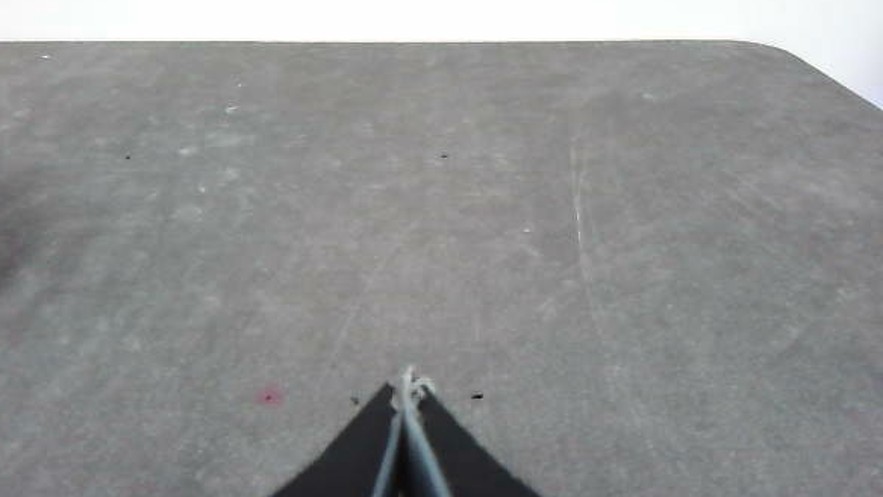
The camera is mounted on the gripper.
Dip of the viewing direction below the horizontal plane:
33°
